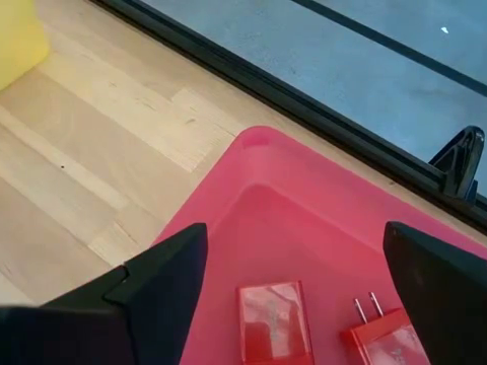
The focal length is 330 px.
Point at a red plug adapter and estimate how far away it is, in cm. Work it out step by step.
Pixel: (274, 330)
Edges: (241, 327), (306, 323)
Size in pixels = √((306 - 241)² + (327 - 323)²) = 65 px
Physical size ≈ 4.2 cm
Distance = focal length · physical size / size in pixels = 330 · 4.2 / 65 = 21.3 cm
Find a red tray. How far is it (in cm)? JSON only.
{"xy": [296, 216], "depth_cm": 27.1}
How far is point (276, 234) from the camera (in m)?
0.26
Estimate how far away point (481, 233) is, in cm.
27.2
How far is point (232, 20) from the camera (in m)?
1.38
